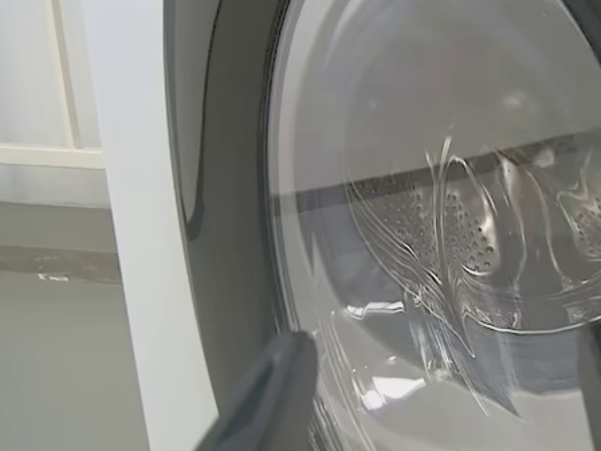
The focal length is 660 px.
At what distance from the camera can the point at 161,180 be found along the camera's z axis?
0.475 m

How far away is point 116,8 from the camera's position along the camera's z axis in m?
0.441

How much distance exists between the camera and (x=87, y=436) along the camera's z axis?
0.964 metres

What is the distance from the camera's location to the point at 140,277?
20.01 inches

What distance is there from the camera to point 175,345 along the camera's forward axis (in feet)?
1.716

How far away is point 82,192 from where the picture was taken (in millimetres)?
1646

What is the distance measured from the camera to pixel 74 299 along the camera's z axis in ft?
4.438

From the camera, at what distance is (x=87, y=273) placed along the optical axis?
148.3 centimetres
